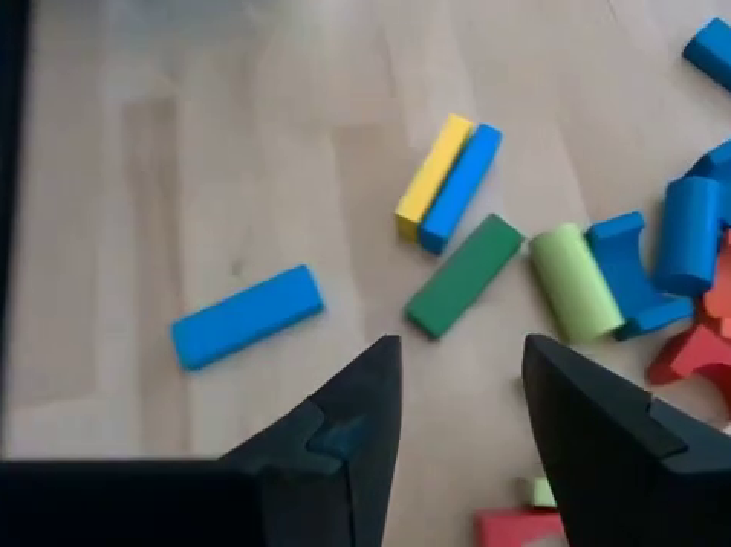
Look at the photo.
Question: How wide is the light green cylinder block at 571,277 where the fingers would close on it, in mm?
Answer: approx. 29mm

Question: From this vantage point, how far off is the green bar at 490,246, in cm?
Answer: approx. 26.8cm

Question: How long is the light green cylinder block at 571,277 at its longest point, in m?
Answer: approx. 0.058m

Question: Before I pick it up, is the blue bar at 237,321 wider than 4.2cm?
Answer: no

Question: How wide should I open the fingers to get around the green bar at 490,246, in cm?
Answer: approx. 2.4cm

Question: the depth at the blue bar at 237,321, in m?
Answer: approx. 0.251m

